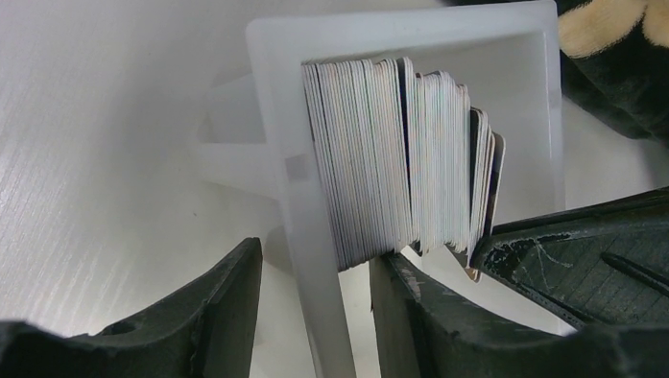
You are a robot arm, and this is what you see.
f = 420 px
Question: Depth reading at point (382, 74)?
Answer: Around 4.4 in

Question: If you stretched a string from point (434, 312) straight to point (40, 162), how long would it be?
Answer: Around 5.2 in

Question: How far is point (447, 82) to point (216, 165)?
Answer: Around 3.4 in

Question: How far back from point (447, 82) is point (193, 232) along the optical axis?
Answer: Around 1.6 in

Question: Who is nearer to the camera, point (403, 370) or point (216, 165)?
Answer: Point (403, 370)

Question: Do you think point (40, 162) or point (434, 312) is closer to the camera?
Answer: Point (434, 312)

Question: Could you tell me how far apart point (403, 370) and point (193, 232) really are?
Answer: Around 4.2 in

